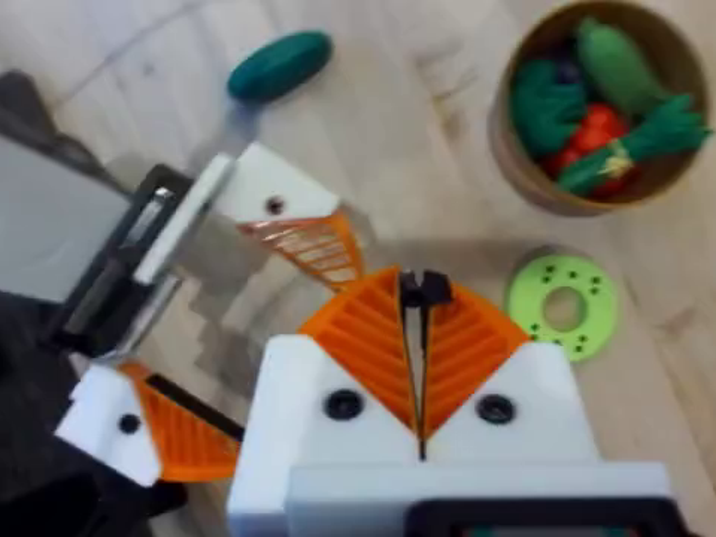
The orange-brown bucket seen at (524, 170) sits 364 mm from the camera.
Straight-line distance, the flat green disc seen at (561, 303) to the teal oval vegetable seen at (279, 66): 292 mm.
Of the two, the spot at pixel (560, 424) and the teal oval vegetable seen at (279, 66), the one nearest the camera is the spot at pixel (560, 424).
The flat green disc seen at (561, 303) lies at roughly 437 mm from the camera.
